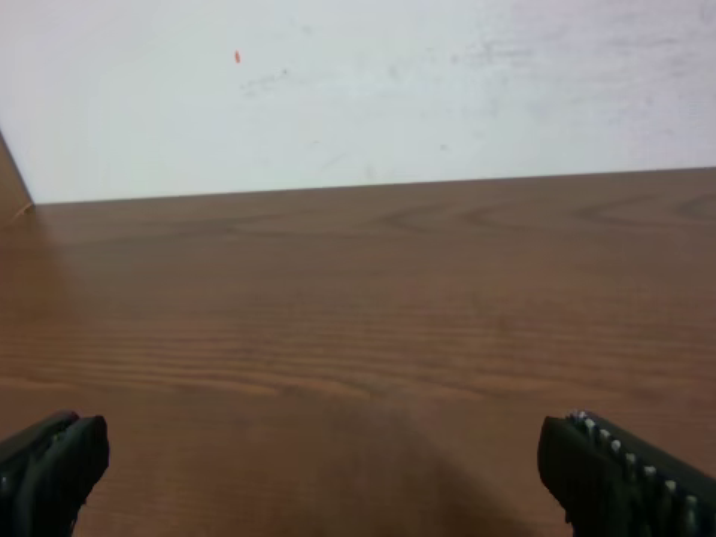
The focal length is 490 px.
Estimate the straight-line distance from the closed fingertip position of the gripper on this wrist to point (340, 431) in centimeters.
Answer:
21.2

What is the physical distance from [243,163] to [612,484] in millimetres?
594

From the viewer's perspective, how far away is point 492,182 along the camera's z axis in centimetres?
58.5

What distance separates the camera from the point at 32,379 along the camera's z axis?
14.01 inches

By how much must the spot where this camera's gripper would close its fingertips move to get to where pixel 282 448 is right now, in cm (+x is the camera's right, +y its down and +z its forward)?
(-3.8, 7.5, 19.4)

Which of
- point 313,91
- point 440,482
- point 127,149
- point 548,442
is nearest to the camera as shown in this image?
point 548,442

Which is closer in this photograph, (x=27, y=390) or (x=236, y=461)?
(x=236, y=461)

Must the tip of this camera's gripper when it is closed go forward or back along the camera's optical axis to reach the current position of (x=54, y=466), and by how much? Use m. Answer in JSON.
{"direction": "back", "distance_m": 0.022}

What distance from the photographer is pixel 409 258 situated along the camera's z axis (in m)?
0.458

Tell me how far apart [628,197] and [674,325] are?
0.215 metres

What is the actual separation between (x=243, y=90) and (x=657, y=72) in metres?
0.450

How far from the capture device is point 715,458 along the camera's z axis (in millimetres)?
265

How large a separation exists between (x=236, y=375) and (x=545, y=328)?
0.227 m

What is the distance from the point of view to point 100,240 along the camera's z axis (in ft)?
1.812

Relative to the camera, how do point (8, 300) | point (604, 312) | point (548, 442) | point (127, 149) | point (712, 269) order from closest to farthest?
point (548, 442) → point (604, 312) → point (712, 269) → point (8, 300) → point (127, 149)

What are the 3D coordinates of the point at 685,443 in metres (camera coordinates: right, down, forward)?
(0.178, 0.095, 0.273)

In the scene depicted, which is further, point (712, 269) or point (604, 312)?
point (712, 269)

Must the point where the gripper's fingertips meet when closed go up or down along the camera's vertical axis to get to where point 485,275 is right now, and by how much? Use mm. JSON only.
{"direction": "up", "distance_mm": 28}

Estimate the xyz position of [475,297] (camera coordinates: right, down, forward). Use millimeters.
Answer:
(94, 24, 400)

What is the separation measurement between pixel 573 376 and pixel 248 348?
22.8 centimetres

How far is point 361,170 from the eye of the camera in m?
0.606

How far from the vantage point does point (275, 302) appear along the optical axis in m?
0.416

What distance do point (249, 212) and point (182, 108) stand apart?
0.157m

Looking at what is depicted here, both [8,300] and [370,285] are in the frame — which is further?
[8,300]

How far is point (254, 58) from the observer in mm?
549

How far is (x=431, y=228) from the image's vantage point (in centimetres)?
50.5

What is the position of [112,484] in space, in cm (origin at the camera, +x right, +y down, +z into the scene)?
(-14.5, 12.7, 27.4)
